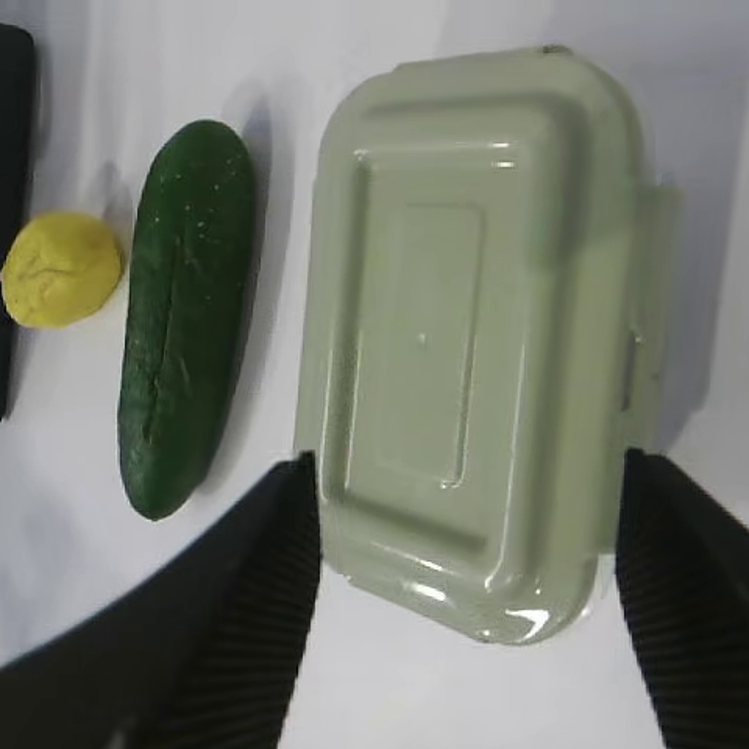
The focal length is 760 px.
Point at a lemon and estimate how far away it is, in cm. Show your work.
Pixel: (60, 273)
Endpoints: (60, 212), (60, 326)
Apparent span = 326 - 212 = 114 px
Real span ≈ 5.6 cm
Depth = focal length * real span / apparent span = 760 * 5.6 / 114 = 37.3 cm
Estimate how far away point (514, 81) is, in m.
0.17
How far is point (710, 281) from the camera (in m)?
0.21
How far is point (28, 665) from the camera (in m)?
0.07
